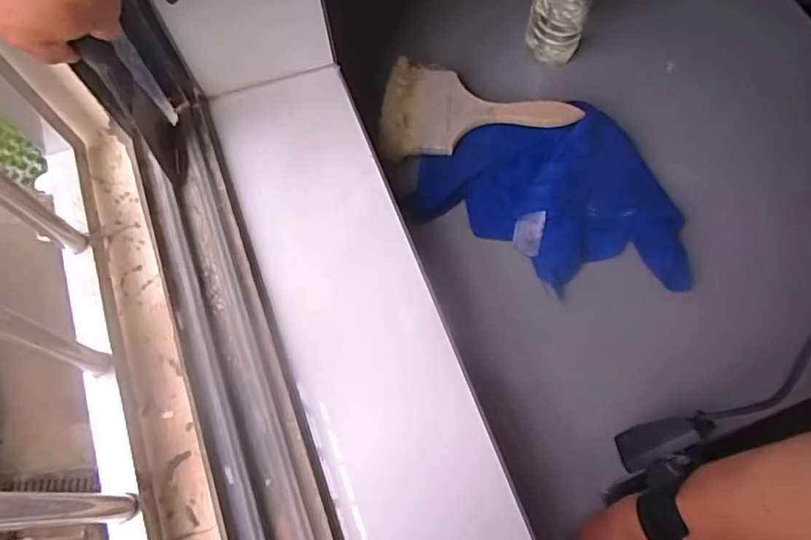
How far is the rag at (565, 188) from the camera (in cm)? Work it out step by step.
Edges: (405, 209), (676, 206)
Physical size ≈ 27.7 cm
Size in pixels = √((676 - 405)² + (209 - 206)²) = 271 px
Focal length ≈ 570 px
Depth = focal length × physical size / size in pixels = 570 × 27.7 / 271 = 58.3 cm
